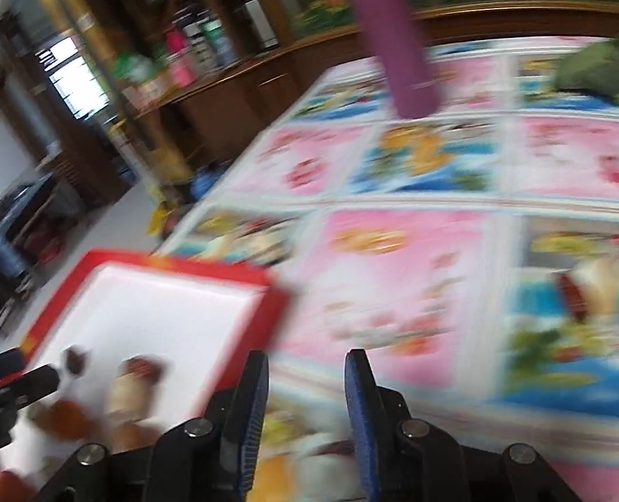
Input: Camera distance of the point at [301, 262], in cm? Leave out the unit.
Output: 26
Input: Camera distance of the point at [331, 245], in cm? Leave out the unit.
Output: 26
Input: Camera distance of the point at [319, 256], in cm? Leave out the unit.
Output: 26
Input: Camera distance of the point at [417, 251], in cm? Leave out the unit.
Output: 22
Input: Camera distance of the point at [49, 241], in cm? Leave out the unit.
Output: 323
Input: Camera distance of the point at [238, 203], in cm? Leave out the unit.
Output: 36
